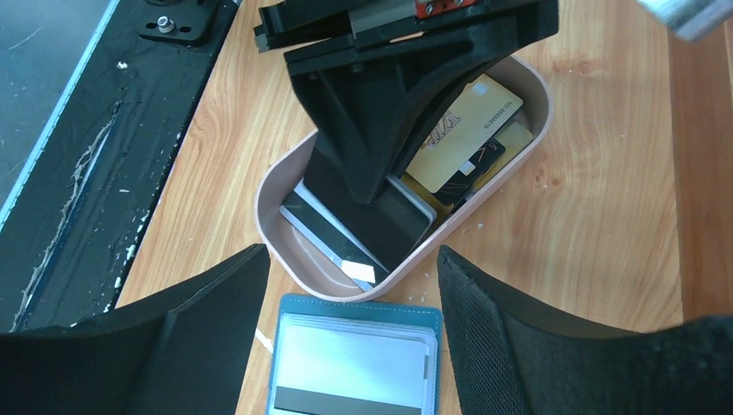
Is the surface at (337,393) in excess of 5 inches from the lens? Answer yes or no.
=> Yes.
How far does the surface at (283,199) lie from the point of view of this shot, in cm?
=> Roughly 24.4 centimetres.
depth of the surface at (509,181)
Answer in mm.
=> Roughly 249 millimetres.
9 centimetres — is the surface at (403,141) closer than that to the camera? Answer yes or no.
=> No.
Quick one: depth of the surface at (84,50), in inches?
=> Roughly 13.4 inches.
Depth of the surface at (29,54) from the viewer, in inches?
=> Roughly 13.7 inches.
